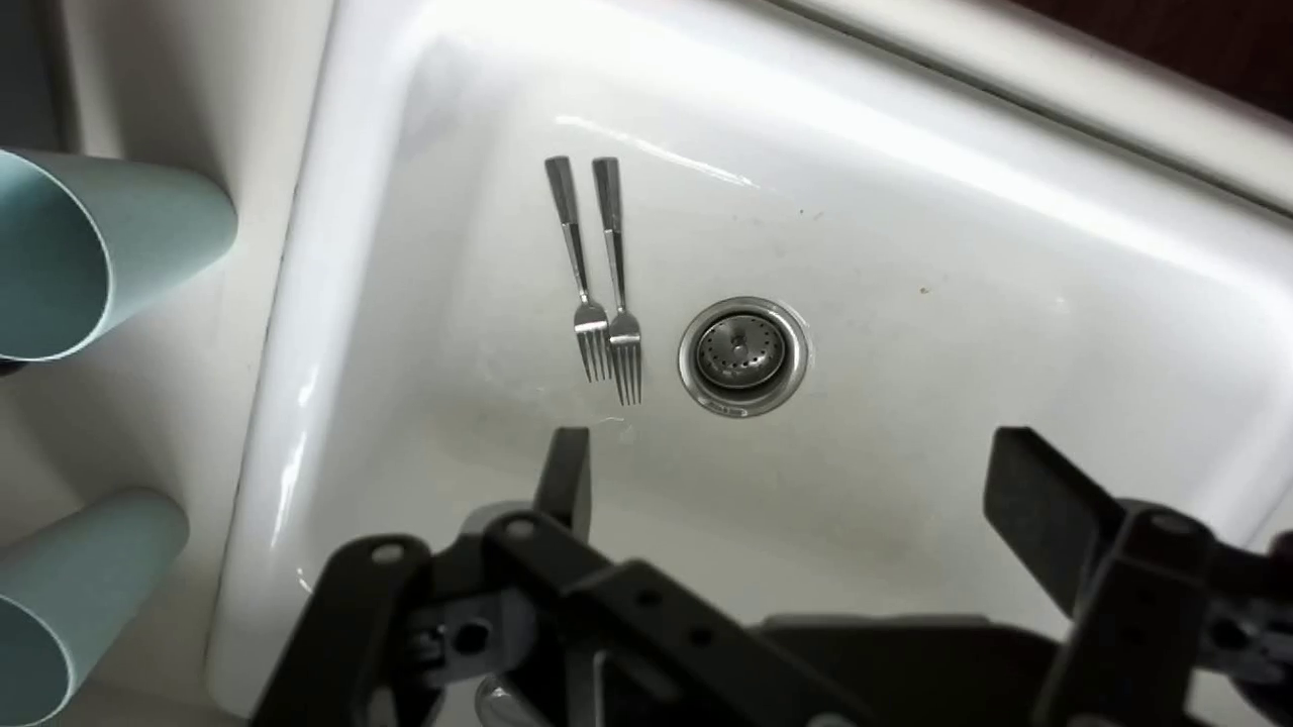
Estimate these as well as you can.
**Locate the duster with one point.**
duster not visible

**Find the drain. Give the pixel, then the depth in centimetres.**
x=741, y=353, 65.7 cm

